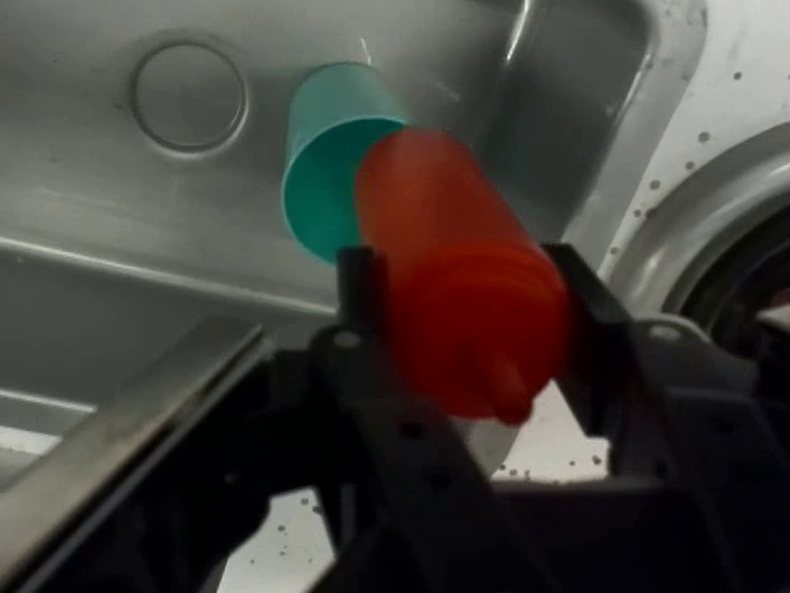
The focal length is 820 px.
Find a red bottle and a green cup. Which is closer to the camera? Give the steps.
Red bottle: at (478, 300), depth ≈ 14.0 cm
Green cup: at (348, 113), depth ≈ 21.7 cm
Comparison: 14.0 < 21.7
Closer: red bottle
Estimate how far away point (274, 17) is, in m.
0.27
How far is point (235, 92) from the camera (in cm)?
27.6
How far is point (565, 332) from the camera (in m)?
0.14
